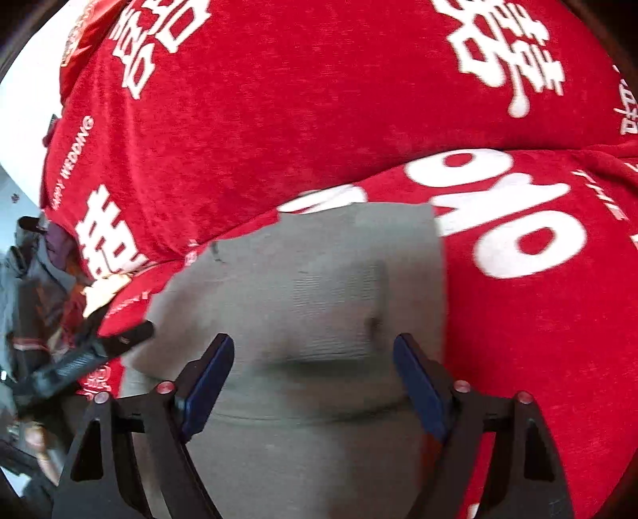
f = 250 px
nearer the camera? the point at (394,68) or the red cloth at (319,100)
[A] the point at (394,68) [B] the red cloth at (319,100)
A
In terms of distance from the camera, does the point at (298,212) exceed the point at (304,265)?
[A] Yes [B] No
A
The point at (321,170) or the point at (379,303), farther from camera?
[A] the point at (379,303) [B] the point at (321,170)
B
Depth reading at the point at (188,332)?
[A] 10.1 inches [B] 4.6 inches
A
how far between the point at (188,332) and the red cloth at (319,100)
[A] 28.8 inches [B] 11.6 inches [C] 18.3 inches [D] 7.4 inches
B
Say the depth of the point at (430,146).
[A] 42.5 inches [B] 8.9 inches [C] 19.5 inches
B
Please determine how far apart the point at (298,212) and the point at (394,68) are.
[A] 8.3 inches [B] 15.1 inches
A
